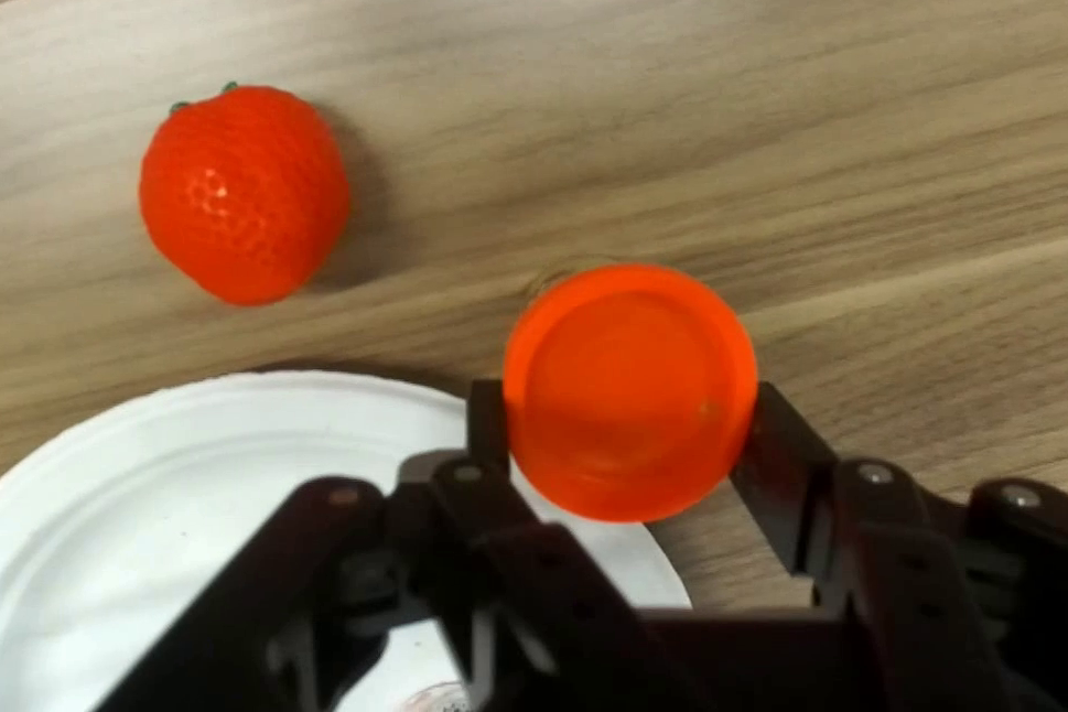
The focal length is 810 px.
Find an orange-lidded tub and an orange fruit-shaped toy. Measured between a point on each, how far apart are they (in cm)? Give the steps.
Orange-lidded tub: at (632, 389), depth ≈ 15.9 cm
Orange fruit-shaped toy: at (245, 195), depth ≈ 15.8 cm
Offset in the image plane ≈ 8.5 cm
Depth offset = 15.9 - 15.8 = 0.1 cm
Straight-line distance = √(offset in the image plane² + depth offset²) = √(8.5² + 0.1²) = 8.5 cm
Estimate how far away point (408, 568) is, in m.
0.12
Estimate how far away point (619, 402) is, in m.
0.16
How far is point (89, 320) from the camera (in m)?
0.21
